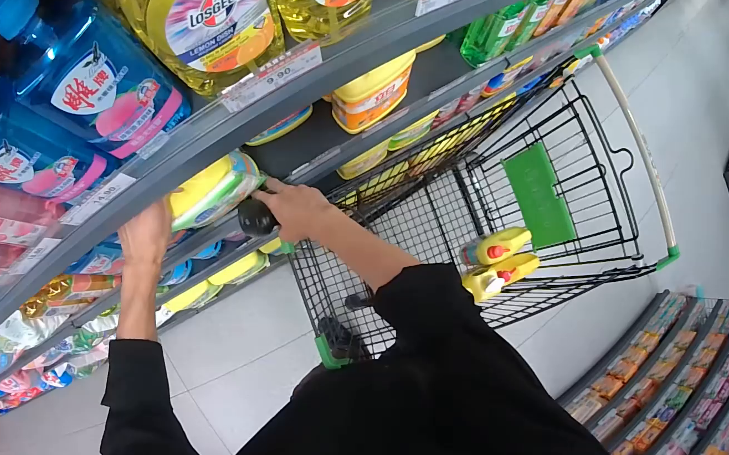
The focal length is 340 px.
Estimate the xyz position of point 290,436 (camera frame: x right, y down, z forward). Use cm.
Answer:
(-8.0, 25.9, 35.7)

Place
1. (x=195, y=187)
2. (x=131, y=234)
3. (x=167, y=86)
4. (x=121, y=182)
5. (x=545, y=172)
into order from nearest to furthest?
(x=167, y=86), (x=121, y=182), (x=131, y=234), (x=195, y=187), (x=545, y=172)

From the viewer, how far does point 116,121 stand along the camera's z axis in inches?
8.41

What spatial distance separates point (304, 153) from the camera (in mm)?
715

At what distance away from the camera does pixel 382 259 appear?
0.39m

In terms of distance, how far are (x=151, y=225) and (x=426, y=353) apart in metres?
0.36

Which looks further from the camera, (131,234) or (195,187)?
(195,187)

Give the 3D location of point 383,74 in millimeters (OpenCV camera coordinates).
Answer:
(33, -221, 461)

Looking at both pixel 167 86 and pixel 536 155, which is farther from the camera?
pixel 536 155

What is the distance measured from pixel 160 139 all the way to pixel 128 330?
0.26m

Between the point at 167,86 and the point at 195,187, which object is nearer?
the point at 167,86

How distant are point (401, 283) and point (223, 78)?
0.29 meters

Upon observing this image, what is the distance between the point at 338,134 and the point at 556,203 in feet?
1.93

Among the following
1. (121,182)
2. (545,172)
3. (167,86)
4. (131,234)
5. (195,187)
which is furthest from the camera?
(545,172)

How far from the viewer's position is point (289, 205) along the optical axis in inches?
19.74

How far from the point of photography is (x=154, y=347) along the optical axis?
0.37 m

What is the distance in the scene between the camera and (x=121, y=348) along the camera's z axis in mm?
338

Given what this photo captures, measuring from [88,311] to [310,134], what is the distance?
0.67 meters

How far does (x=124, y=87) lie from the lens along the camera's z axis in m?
0.19

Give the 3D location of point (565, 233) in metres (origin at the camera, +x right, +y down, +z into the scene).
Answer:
(0.538, 0.024, 0.795)

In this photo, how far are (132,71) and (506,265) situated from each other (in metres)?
0.89

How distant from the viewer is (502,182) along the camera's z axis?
3.143 feet

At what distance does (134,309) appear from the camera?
0.35 meters
